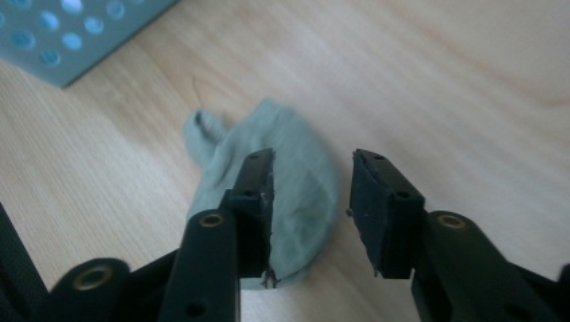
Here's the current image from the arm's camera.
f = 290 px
Input: I wonder if the spot at (x=27, y=176) is further away from the camera than the spot at (x=297, y=283). True or false?
Output: true
Input: Checking: how far is the spot at (x=440, y=73) from my camera right now? Roughly is fine. Use a full sentence.
Output: From the viewpoint of this photo, the spot at (x=440, y=73) is 156 millimetres away.
Input: Say whether the spot at (x=546, y=163) sits closer to the lens than the spot at (x=102, y=152) does. True or false?
Output: true
Input: Estimate depth: the spot at (x=385, y=144). Roughly is fine. Use a full sentence.
Output: The range from the camera to the spot at (x=385, y=144) is 148 millimetres.
Input: Could you estimate how far the spot at (x=135, y=240) is from the camera? Roughly is fine. Use a full sentence.
Output: In this image, the depth of the spot at (x=135, y=240) is roughly 147 millimetres.
